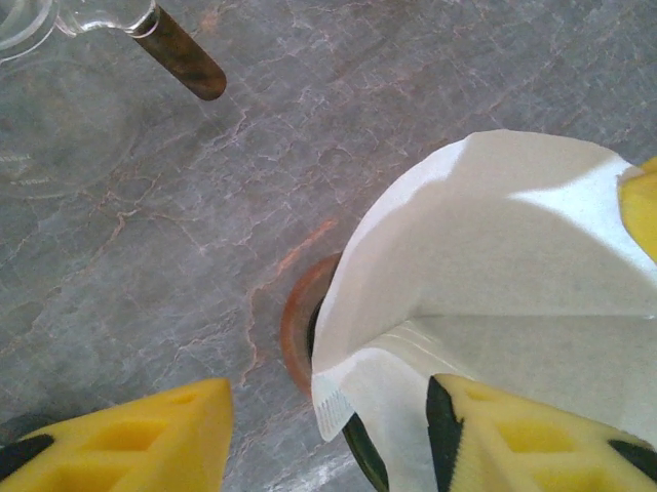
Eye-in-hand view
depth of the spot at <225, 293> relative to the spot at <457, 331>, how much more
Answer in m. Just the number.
0.123
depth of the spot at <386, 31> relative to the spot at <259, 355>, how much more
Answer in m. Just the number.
0.059
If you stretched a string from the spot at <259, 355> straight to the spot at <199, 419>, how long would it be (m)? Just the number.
0.182
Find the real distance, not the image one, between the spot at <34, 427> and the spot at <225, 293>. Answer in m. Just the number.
0.126
